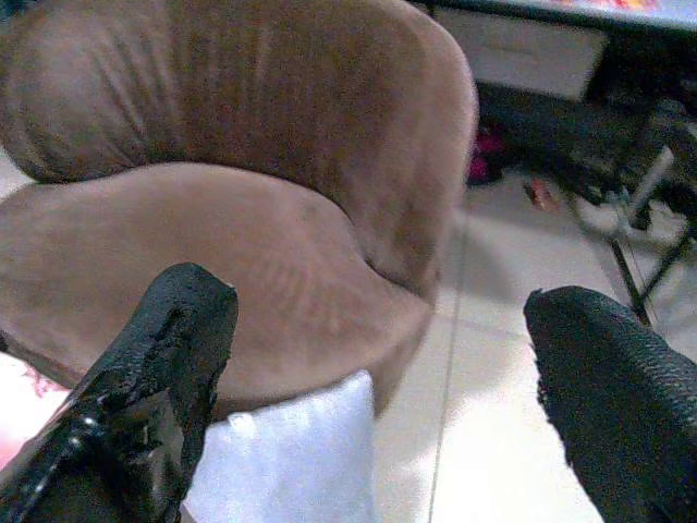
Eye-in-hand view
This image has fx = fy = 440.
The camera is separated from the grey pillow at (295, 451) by 53.1 centimeters.
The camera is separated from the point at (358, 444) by 56.9 centimeters.
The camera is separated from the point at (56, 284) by 62.1 centimeters.
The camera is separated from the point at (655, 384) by 6.4 centimeters.
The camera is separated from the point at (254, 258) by 68.1 centimeters.
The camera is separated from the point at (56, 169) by 82.6 centimeters.
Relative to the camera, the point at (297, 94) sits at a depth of 82.6 centimeters.
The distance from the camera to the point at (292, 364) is 58.1 centimeters.
